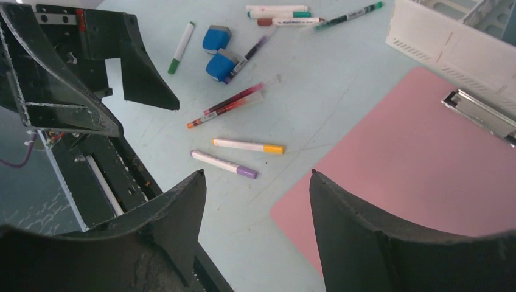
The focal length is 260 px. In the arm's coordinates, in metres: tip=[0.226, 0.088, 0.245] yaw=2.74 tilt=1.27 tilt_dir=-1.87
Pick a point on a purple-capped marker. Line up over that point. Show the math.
Purple-capped marker: pixel (242, 170)
Going straight down, the gripper lands at: (307, 216)
Error right in the picture ≈ -0.093 m
Error up in the picture ≈ 0.070 m
Picture right, in the arm's axes = (cos(yaw), sin(yaw)) = (cos(2.74), sin(2.74)) = (-0.920, 0.391)
Picture up, in the arm's axes = (-sin(yaw), cos(yaw)) = (-0.391, -0.920)
Move = error right · picture right + error up · picture up = -0.093 · (-0.920, 0.391) + 0.070 · (-0.391, -0.920) = (0.058, -0.101) m
Target = tip + move = (0.226, 0.088) + (0.058, -0.101) = (0.284, -0.013) m
Distance to move = √(0.058² + (-0.101)²) = 0.116 m
Lined up before moving (within 0.02 m)? 0.116 ≥ 0.02, so no
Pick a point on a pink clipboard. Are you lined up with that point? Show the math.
Pink clipboard: pixel (416, 160)
Going straight down, the gripper lands at: (307, 216)
Error right in the picture ≈ 0.148 m
Error up in the picture ≈ 0.067 m
Picture right, in the arm's axes = (cos(yaw), sin(yaw)) = (cos(2.74), sin(2.74)) = (-0.920, 0.391)
Picture up, in the arm's axes = (-sin(yaw), cos(yaw)) = (-0.391, -0.920)
Move = error right · picture right + error up · picture up = 0.148 · (-0.920, 0.391) + 0.067 · (-0.391, -0.920) = (-0.162, -0.004) m
Target = tip + move = (0.226, 0.088) + (-0.162, -0.004) = (0.064, 0.084) m
Distance to move = √((-0.162)² + (-0.004)²) = 0.162 m
Lined up (within 0.02 m)? 0.162 ≥ 0.02, so no
